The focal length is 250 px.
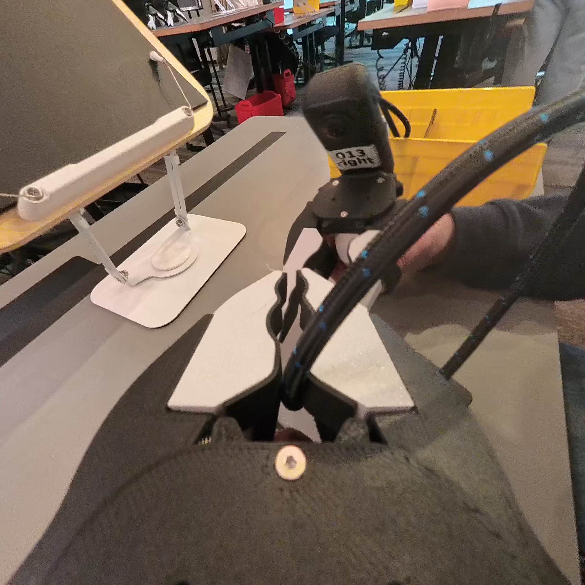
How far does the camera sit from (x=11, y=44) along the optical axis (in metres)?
0.228

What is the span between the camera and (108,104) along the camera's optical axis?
0.260 m

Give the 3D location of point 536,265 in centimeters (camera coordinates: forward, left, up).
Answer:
(13.0, -12.9, 1.4)

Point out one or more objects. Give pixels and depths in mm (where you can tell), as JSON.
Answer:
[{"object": "black braided HDMI cable", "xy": [364, 269]}, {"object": "white stand", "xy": [164, 285], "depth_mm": 365}, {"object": "wood-edged dark board", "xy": [79, 79], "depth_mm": 252}]

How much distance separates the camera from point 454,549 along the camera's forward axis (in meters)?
0.039

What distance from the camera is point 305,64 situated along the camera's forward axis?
3358 mm

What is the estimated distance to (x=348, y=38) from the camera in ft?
16.228

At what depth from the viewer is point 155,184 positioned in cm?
59.2

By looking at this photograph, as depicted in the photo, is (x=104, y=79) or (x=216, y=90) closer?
(x=104, y=79)

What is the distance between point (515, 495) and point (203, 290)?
1.224ft

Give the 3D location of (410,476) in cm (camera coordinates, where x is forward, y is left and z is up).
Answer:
(4.7, -2.3, -3.5)

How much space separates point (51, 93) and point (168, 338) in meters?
0.269

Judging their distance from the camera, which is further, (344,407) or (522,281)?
(522,281)

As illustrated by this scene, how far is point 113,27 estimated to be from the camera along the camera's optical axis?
28.8 centimetres

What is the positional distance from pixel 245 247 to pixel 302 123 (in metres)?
0.533

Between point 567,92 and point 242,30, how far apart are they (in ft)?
7.577

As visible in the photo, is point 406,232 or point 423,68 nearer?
point 406,232

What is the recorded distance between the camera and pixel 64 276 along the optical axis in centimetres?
41.5
